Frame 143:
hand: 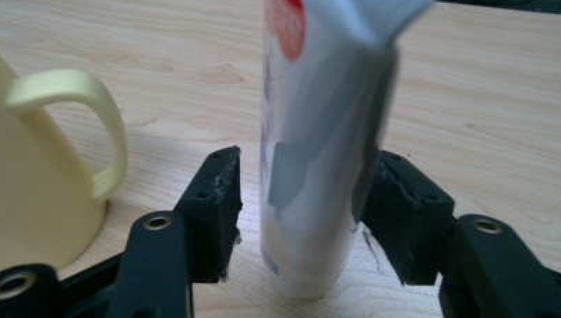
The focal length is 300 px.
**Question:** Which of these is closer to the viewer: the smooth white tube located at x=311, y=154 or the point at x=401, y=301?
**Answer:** The smooth white tube located at x=311, y=154 is closest.

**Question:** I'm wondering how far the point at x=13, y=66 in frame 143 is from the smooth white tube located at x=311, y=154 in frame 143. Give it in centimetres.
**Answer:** Best guess: 35.4 cm.

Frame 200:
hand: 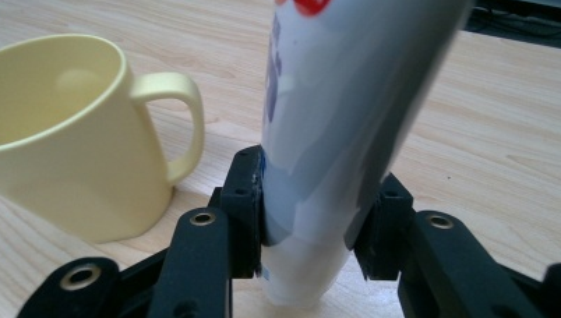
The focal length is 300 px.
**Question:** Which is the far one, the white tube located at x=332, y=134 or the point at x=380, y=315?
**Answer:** I think the point at x=380, y=315.

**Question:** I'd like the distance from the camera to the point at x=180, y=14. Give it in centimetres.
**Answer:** Roughly 38.9 cm from the viewpoint.

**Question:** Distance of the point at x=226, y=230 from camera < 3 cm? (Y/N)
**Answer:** N.

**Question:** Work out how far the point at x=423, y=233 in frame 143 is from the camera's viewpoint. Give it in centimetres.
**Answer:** Roughly 7.5 cm.

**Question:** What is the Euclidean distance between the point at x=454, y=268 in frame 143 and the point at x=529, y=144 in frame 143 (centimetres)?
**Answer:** Roughly 18.7 cm.

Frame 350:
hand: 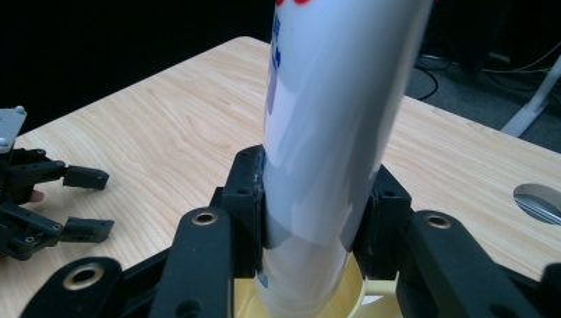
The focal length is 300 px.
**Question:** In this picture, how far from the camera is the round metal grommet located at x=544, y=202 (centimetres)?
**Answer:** It's roughly 30.5 cm from the lens.

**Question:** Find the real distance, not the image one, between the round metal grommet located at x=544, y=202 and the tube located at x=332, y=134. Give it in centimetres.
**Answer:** They're about 36.0 cm apart.

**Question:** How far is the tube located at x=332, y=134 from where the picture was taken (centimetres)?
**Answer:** Somewhere near 5.7 cm.

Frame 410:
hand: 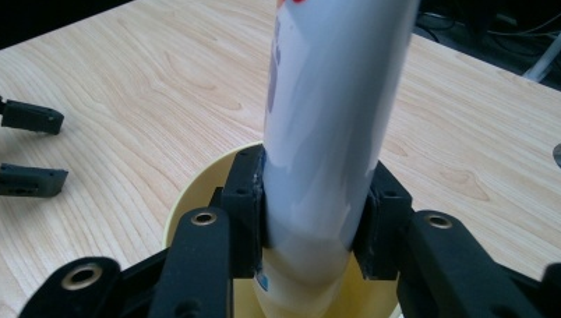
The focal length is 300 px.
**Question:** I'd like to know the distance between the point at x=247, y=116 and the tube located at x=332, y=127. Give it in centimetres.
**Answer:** Just about 23.6 cm.

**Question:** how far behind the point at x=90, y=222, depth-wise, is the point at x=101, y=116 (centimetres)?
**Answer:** It's 6.9 cm farther away.

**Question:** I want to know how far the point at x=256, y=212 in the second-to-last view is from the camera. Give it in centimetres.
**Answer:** The depth is 7.6 cm.

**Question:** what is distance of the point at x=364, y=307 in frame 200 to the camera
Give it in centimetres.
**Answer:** 16.4 cm or so.

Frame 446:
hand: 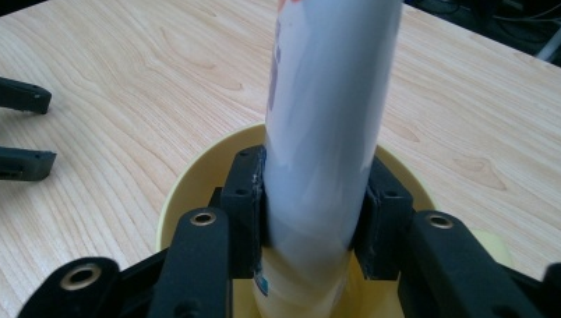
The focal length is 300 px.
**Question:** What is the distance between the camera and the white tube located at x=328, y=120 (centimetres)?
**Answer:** Estimated at 5.6 cm.

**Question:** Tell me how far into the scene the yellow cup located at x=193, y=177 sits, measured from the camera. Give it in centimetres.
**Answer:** Maybe 8.8 cm.

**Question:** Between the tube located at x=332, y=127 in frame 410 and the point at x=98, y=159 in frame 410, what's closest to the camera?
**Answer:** The tube located at x=332, y=127 in frame 410 is closest.

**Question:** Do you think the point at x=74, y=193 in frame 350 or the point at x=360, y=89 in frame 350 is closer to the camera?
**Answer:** It's the point at x=360, y=89 in frame 350.

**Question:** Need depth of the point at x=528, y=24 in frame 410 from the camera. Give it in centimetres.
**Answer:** 151.4 cm.

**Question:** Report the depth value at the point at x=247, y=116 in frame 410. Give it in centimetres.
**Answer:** Maybe 28.6 cm.

